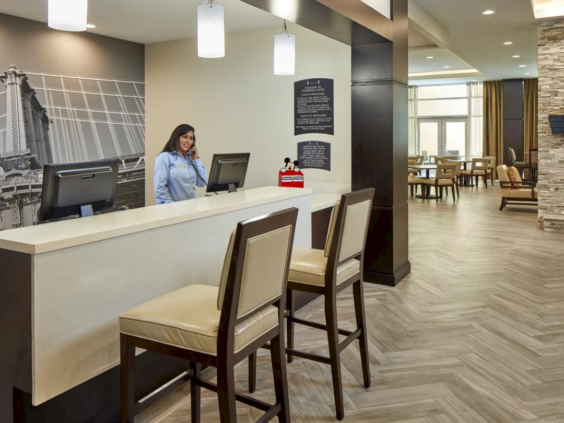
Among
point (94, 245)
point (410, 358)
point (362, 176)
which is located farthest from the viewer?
point (362, 176)

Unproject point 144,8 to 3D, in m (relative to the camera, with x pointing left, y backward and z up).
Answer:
(1.40, -5.09, 2.06)

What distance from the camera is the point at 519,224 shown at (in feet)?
26.7

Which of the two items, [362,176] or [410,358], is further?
[362,176]

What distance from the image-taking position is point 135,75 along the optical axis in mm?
6816

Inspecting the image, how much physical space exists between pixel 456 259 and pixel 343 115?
6.97 feet

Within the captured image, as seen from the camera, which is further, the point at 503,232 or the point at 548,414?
the point at 503,232

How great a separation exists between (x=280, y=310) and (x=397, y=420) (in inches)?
35.8

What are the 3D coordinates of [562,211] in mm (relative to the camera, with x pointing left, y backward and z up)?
(-4144, -7474, 5)

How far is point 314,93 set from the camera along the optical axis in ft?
17.9

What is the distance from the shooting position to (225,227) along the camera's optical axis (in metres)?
2.89

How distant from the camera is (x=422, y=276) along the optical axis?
5.05 metres

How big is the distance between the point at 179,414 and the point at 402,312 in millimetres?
2096

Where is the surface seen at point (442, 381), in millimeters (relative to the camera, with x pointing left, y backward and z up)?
(-893, -2835, -948)

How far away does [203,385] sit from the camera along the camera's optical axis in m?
2.23

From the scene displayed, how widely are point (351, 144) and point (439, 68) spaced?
30.7 ft

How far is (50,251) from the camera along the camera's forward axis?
1.86 m

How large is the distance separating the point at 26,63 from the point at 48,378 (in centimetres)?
481

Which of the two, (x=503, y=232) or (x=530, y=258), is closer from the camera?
(x=530, y=258)

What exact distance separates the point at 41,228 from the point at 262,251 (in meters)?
0.97

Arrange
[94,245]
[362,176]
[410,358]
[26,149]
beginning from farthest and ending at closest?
[26,149] → [362,176] → [410,358] → [94,245]

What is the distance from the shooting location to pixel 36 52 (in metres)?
5.76

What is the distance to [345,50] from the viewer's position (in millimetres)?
5220
